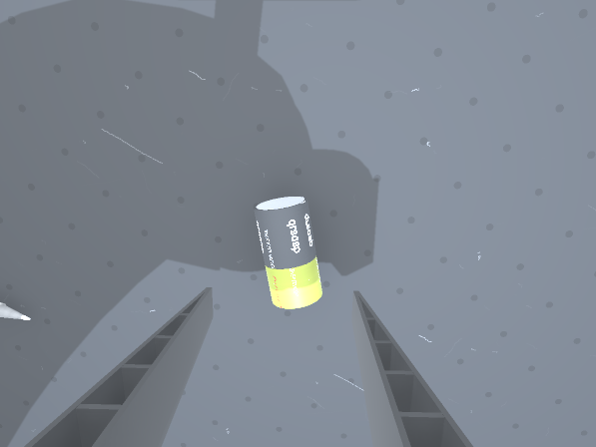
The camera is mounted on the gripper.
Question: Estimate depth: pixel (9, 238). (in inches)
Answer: Looks like 8.8 in.

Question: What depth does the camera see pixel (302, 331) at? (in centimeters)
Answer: 22.6 cm from the camera.

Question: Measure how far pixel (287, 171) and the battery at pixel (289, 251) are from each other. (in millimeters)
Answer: It comes to 42 mm.

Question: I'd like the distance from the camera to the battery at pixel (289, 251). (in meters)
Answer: Roughly 0.186 m.

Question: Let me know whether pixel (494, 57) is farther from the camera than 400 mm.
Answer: No.

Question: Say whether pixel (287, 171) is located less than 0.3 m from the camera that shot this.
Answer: Yes.

